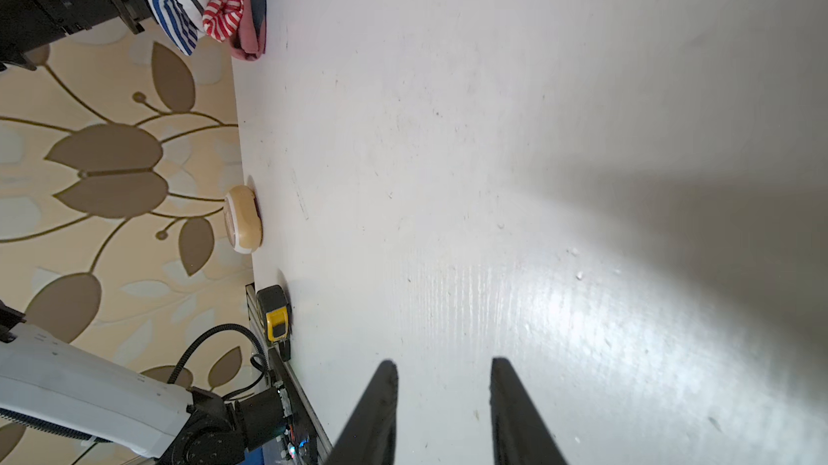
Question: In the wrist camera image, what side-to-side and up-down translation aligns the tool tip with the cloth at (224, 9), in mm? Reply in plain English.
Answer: Move 222 millimeters left and 92 millimeters up.

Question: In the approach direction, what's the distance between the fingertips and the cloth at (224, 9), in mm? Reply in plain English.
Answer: 324 millimeters more.

